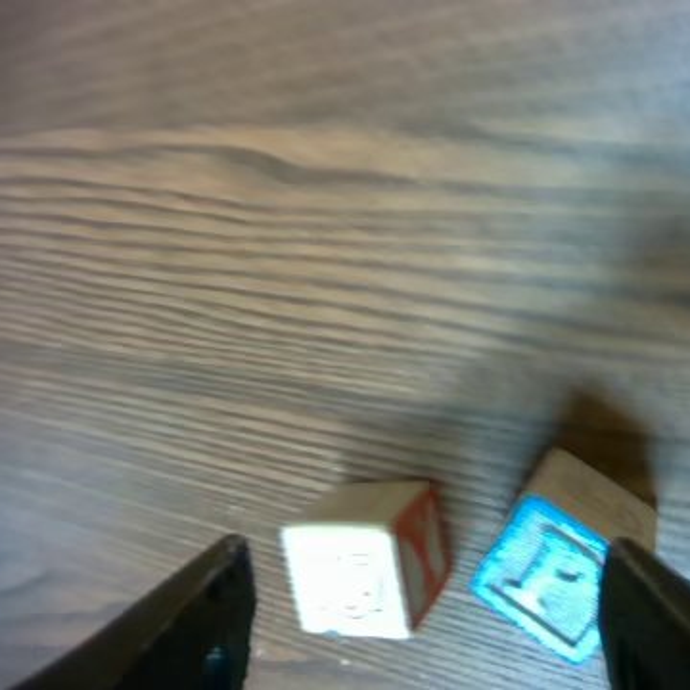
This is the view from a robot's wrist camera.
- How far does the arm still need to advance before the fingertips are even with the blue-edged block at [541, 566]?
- Around 2.7 cm.
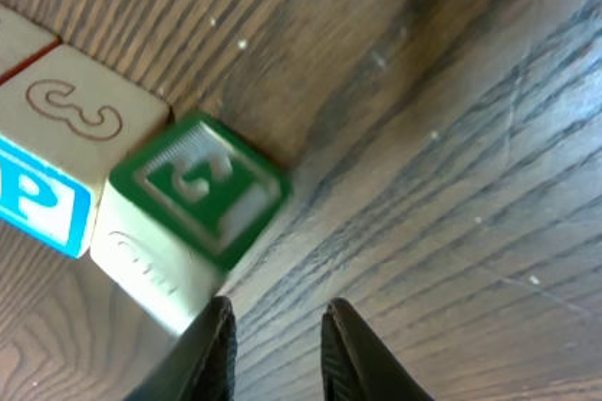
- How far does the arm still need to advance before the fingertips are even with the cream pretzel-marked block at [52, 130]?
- Around 1.6 cm.
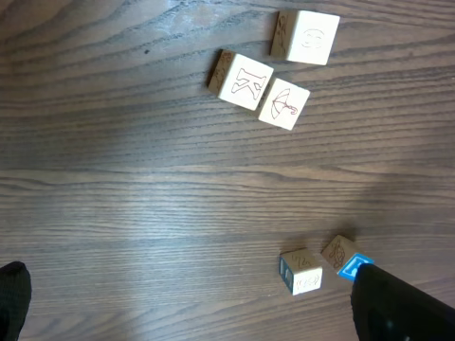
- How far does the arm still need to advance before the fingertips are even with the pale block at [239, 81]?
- Around 13.5 cm.
